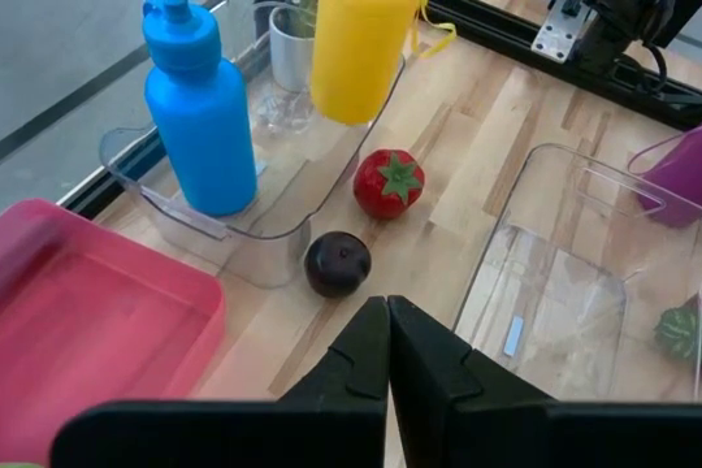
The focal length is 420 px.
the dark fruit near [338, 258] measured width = 5.6 centimetres
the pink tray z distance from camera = 34.5 centimetres
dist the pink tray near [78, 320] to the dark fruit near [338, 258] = 22.1 centimetres
